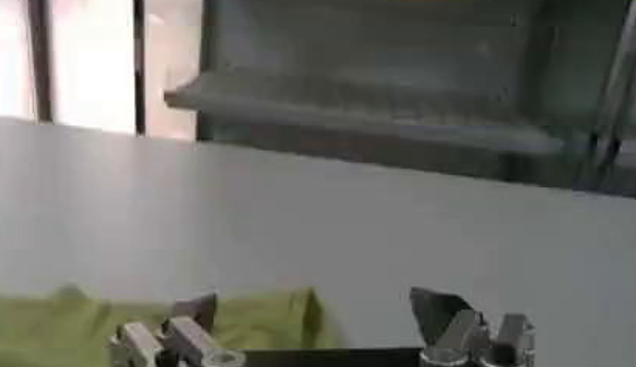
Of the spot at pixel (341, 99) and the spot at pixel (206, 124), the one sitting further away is the spot at pixel (206, 124).
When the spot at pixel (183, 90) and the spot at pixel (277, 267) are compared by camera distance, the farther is the spot at pixel (183, 90).
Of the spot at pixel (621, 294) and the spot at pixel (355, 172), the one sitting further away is the spot at pixel (355, 172).
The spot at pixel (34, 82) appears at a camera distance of one hundred eighty-six centimetres.
